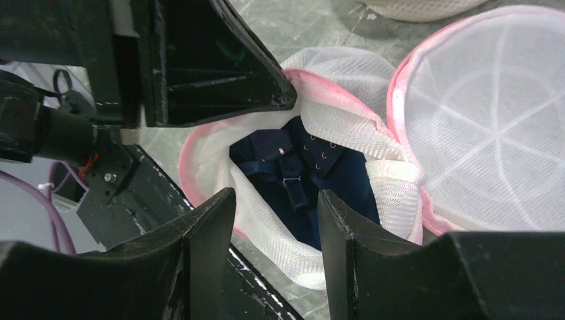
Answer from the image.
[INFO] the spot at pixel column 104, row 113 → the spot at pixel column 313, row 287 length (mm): 151
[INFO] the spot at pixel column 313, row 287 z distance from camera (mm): 184
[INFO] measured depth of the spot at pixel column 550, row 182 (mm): 194
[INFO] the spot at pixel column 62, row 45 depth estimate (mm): 105
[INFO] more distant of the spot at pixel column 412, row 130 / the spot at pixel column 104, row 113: spot at pixel column 412, row 130
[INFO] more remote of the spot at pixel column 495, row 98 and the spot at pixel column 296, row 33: spot at pixel column 296, row 33
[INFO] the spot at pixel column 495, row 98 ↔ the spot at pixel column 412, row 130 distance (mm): 65
